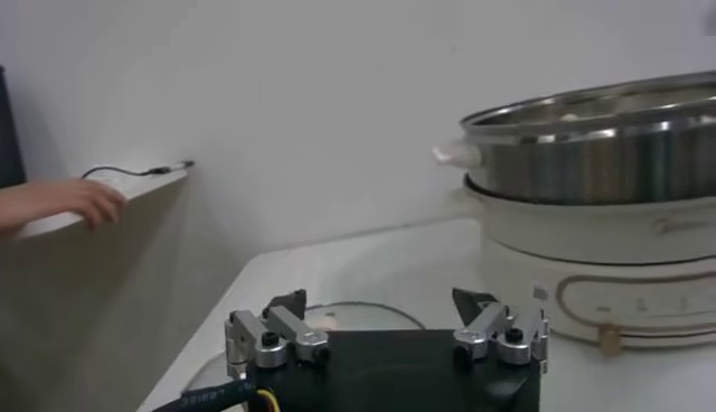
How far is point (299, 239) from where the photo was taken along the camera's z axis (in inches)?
30.62

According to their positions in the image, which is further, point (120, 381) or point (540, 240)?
point (120, 381)

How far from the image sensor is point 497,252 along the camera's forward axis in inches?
16.20

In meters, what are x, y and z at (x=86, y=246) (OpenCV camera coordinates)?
(-0.598, 0.081, 0.791)

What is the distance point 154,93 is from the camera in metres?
0.70

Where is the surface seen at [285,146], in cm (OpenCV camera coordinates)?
(-14.9, -12.4, 72.1)

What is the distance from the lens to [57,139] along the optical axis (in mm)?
726

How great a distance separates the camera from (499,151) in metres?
0.35

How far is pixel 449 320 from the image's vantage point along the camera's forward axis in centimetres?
43.9

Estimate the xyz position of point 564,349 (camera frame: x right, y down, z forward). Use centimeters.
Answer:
(19.9, 13.7, 35.7)

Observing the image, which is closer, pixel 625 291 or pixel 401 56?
pixel 625 291

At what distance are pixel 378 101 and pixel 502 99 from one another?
233mm

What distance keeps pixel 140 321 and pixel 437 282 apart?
0.71 meters

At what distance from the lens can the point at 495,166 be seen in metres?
0.37

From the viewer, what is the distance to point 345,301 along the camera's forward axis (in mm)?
527

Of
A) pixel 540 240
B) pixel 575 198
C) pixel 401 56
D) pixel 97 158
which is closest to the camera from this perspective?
pixel 575 198

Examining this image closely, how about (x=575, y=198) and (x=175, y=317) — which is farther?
(x=175, y=317)

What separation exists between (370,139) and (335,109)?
89mm

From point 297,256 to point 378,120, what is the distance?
30.8 centimetres

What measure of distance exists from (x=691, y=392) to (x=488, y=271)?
0.20m

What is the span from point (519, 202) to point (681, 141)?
125 mm

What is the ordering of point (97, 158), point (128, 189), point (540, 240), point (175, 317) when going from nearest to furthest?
1. point (540, 240)
2. point (128, 189)
3. point (97, 158)
4. point (175, 317)

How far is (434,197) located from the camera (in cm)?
74.7
